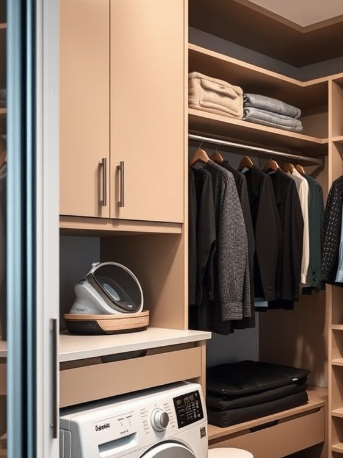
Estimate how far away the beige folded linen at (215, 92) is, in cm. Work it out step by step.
Endpoints: (188, 88), (243, 101)
Physical size: about 26.3 cm
Apparent size = sqrt((243 - 188)^2 + (101 - 88)^2) = 57 px
Focal length: about 620 px
Depth = focal length * physical size / apparent size = 620 * 26.3 / 57 = 286.1 cm
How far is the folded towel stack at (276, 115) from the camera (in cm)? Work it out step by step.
Endpoints: (243, 105), (299, 118)
Physical size: about 29.9 cm
Apparent size = sqrt((299 - 243)^2 + (118 - 105)^2) = 57 px
Depth = focal length * physical size / apparent size = 620 * 29.9 / 57 = 325.2 cm
